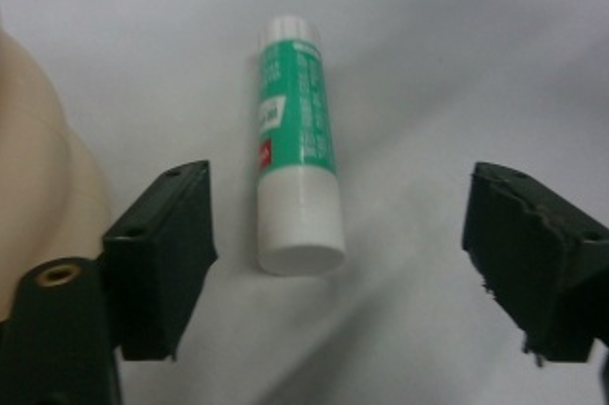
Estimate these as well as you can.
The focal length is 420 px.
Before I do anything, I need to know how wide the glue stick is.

That'd be about 2.3 centimeters.

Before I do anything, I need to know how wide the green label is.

That'd be about 2.2 centimeters.

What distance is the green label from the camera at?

It's roughly 13.4 centimeters from the lens.

